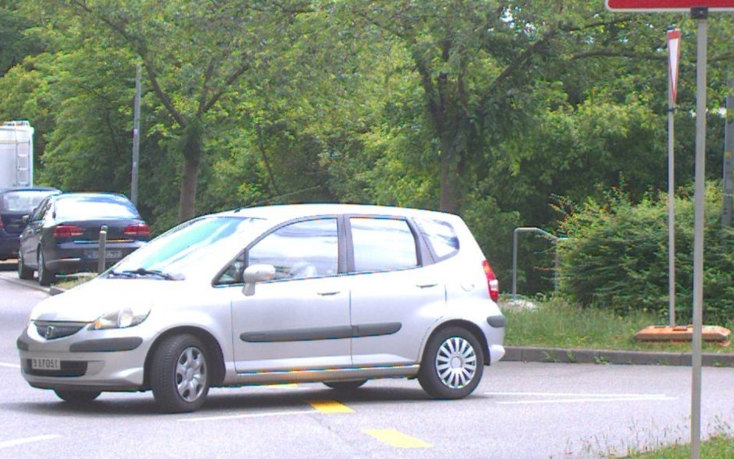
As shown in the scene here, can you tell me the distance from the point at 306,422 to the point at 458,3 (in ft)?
26.1

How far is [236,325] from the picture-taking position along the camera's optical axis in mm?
19639

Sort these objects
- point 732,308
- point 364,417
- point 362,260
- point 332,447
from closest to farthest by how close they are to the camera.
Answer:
point 332,447 < point 364,417 < point 362,260 < point 732,308

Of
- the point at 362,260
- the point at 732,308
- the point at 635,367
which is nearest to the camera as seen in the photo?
the point at 362,260

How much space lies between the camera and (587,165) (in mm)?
36319

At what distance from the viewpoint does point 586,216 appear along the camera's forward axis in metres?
37.0

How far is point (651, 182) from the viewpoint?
36.9 m

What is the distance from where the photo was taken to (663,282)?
30.7 metres

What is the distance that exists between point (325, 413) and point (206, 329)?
1.06 m

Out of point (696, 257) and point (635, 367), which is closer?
point (635, 367)

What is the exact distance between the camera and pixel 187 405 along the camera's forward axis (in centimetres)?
2053

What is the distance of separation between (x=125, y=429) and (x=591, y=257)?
1406 centimetres

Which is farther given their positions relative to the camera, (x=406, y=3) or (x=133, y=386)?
(x=406, y=3)

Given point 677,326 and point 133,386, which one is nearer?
point 133,386

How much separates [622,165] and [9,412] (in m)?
17.9

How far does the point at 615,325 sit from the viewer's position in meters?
26.7

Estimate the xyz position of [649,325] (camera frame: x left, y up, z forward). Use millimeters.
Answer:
(-2820, -951, 26879)

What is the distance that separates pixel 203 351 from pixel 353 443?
2594mm

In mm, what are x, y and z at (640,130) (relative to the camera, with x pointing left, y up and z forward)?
(-3606, 1299, 35552)

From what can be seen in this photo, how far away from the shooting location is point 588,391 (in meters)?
21.8

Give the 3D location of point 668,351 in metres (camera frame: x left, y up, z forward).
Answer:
(-2.80, -1.12, 25.05)

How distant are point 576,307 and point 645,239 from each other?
1.34 meters

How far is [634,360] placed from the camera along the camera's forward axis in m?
25.0
